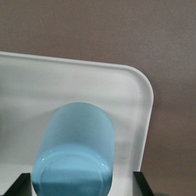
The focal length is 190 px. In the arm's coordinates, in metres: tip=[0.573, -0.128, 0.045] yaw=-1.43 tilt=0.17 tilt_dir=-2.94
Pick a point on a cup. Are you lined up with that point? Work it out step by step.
Cup: at (76, 153)
Spot straight below the gripper: (82, 177)
Error right in the image ≈ -0.001 m
Error up in the image ≈ 0.040 m
Image right, in the arm's axes = (cos(yaw), sin(yaw)) = (cos(-1.43), sin(-1.43)) = (0.140, -0.990)
Image up, in the arm's axes = (-sin(yaw), cos(yaw)) = (0.990, 0.140)
Move = error right · image right + error up · image up = -0.001 · (0.140, -0.990) + 0.040 · (0.990, 0.140) = (0.039, 0.007) m
Goal = tip + move = (0.573, -0.128) + (0.039, 0.007) = (0.612, -0.121) m
Length of the move = √(0.039² + 0.007²) = 0.040 m
Lined up (within 0.02 m)? 0.040 ≥ 0.02, so no
